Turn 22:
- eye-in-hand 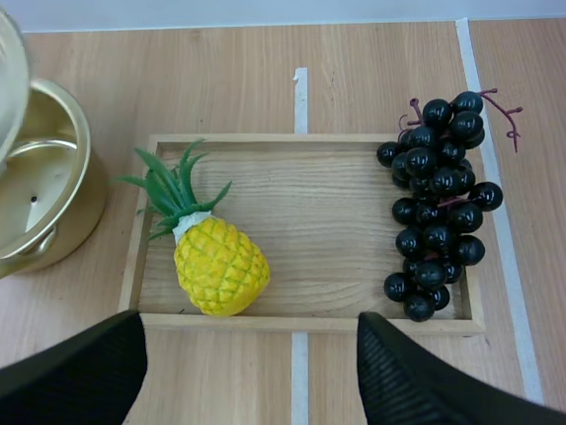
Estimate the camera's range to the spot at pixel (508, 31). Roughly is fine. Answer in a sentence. That's 38 cm.
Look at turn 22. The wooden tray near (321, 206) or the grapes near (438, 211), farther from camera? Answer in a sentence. The wooden tray is further.
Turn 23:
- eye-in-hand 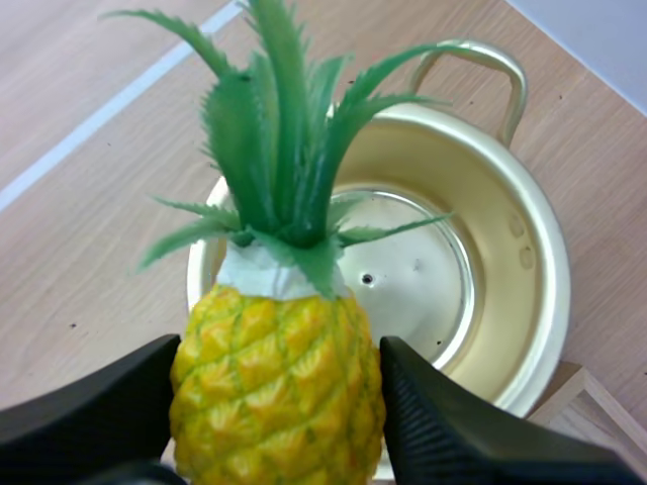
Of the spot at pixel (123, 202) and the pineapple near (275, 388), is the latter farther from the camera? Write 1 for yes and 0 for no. 0
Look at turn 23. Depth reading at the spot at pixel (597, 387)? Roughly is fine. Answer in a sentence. It's about 20 cm away.
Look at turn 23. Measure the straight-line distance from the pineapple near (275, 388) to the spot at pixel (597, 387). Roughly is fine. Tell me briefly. Roughly 19 cm.
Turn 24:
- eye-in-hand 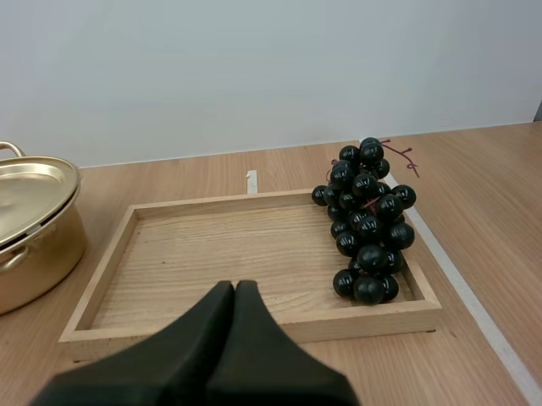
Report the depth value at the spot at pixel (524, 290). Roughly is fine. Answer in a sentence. The depth is 25 cm.
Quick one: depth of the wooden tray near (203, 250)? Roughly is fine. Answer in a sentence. I'd say 31 cm.
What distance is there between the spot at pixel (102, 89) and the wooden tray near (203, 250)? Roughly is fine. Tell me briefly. Just about 27 cm.
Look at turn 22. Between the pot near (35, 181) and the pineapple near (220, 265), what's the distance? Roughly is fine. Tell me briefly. roughly 22 cm
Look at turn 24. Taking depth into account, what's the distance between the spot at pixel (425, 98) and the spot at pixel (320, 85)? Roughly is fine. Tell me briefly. Around 15 cm, point to point.
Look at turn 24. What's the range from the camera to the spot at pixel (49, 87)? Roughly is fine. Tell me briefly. 41 cm from the camera.
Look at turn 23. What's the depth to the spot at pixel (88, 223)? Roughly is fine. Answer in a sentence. It's about 26 cm away.
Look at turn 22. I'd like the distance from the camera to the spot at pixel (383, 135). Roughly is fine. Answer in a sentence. The depth is 32 cm.
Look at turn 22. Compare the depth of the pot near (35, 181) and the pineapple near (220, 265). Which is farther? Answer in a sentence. I think the pot.
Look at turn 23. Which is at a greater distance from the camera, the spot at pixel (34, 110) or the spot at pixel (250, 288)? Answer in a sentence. It's the spot at pixel (34, 110).
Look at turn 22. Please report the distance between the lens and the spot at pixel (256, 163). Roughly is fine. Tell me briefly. Around 33 cm.
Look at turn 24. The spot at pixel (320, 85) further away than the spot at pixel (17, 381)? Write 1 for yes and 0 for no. 1
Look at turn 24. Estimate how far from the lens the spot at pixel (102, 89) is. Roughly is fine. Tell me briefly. 42 cm or so.
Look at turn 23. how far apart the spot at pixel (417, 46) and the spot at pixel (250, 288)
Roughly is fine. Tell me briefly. 24 cm or so.
